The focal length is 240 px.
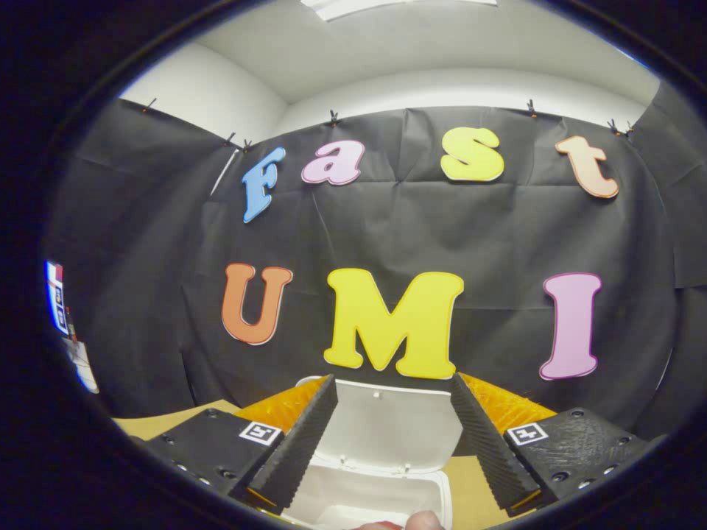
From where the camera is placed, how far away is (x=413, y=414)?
192 millimetres

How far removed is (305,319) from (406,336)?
28.9 centimetres

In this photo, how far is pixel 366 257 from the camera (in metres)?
0.61

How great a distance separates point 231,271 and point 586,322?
1.10m

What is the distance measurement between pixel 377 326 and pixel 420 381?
191 millimetres

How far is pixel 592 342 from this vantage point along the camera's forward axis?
294 millimetres

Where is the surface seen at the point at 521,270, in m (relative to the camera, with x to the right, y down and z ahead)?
(0.384, 0.011, 0.446)

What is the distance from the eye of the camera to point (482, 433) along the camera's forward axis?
65 millimetres

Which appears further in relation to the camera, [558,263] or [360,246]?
[360,246]

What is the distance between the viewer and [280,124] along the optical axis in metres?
1.63

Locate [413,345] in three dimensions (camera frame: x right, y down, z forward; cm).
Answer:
(13.6, 21.7, 51.3)

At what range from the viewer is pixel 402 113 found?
0.71m

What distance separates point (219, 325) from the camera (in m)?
0.77

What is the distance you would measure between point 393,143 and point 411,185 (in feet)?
0.73

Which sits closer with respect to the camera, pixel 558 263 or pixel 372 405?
pixel 372 405

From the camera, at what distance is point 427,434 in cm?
18.5

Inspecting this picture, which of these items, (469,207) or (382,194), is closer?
(469,207)

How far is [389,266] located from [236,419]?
0.53m

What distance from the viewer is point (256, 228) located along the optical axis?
0.82 m

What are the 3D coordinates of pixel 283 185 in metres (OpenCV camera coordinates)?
(-0.275, -0.340, 0.824)

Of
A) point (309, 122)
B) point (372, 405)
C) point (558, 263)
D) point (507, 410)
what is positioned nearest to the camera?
point (507, 410)

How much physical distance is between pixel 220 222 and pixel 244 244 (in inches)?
9.57

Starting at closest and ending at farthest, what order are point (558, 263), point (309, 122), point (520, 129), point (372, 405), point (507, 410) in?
1. point (507, 410)
2. point (372, 405)
3. point (558, 263)
4. point (520, 129)
5. point (309, 122)
